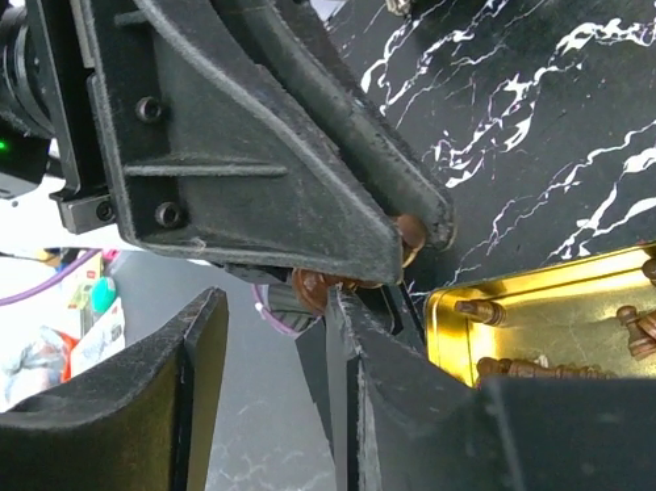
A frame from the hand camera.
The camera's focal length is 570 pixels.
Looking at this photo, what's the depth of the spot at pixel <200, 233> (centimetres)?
Around 15.7 centimetres

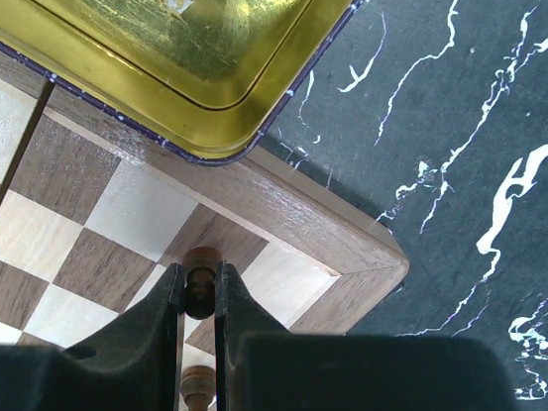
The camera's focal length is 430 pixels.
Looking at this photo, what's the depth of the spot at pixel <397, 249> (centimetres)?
Around 17.1 centimetres

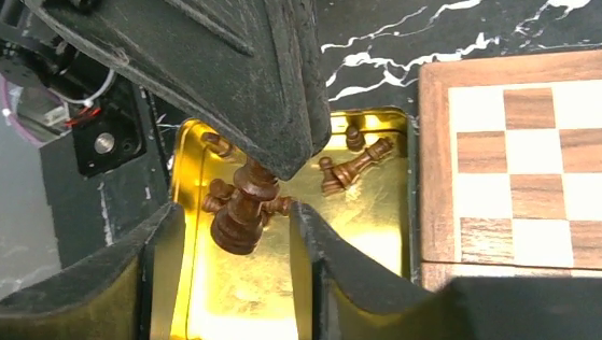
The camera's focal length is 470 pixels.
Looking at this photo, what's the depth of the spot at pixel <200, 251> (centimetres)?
Around 36.9 centimetres

